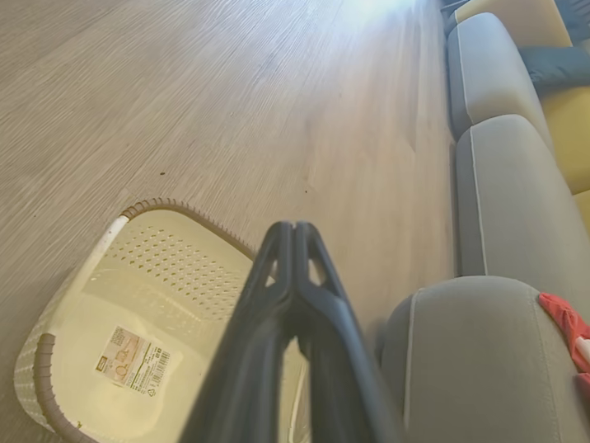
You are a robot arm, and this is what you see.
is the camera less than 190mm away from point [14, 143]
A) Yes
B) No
B) No
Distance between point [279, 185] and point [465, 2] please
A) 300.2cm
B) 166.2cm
A) 300.2cm
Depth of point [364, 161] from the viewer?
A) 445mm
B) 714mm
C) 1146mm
C) 1146mm
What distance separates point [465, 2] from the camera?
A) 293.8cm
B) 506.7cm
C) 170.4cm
A) 293.8cm
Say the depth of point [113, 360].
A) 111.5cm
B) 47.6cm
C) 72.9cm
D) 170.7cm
B) 47.6cm
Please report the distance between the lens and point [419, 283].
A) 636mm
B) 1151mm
B) 1151mm
